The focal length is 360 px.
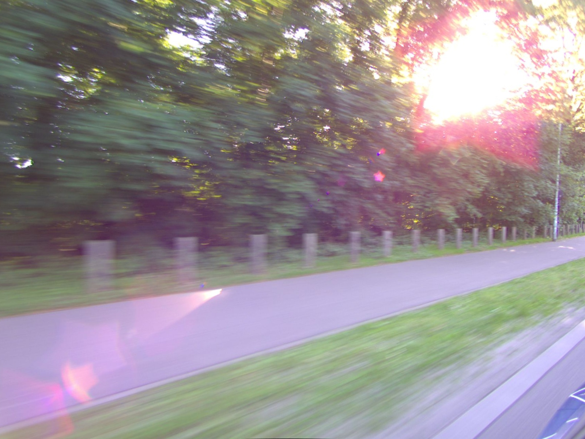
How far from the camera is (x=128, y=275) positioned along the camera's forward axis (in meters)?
7.13

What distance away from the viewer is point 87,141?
5663 millimetres

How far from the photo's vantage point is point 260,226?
1037 centimetres

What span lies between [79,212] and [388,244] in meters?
8.29

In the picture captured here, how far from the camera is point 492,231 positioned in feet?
64.4

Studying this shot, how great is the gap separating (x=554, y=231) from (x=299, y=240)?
68.6 feet

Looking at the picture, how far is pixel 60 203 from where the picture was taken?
6.24m

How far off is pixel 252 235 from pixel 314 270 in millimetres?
2111

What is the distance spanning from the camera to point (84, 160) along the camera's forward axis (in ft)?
19.7

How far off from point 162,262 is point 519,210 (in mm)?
17712

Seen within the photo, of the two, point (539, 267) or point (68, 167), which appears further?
point (539, 267)

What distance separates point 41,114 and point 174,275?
4.79m

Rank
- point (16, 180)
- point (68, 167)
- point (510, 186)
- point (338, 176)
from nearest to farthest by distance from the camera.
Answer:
point (68, 167)
point (16, 180)
point (338, 176)
point (510, 186)

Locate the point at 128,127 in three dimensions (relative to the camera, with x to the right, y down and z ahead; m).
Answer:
(-2.41, -1.30, 5.29)

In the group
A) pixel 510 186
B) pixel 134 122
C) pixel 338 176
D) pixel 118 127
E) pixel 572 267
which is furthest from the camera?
pixel 510 186

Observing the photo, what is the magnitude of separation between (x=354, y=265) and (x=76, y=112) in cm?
707

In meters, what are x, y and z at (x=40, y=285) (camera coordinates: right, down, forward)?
(-4.09, 1.03, 5.88)

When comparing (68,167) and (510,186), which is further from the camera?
(510,186)

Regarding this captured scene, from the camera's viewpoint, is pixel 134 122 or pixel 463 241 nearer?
pixel 134 122

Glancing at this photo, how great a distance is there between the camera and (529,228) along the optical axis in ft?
73.8

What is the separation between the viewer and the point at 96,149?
19.9 ft

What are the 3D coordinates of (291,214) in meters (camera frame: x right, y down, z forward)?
(-0.01, -0.12, 8.88)

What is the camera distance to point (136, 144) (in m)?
5.43
